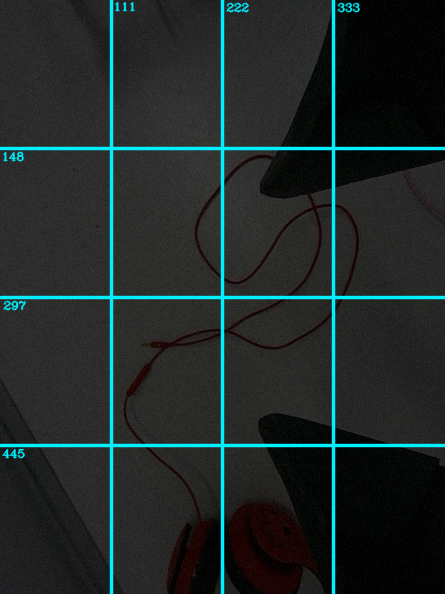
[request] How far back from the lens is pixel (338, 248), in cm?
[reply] 38.0
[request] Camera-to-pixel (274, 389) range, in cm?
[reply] 40.1
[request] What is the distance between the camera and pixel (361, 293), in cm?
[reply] 38.1
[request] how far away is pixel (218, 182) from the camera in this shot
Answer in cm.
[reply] 39.0
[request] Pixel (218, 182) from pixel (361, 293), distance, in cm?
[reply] 19.3
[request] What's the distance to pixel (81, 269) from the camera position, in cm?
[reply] 41.8
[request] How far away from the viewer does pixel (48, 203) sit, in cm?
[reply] 41.7
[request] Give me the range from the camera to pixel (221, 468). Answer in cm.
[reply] 41.6
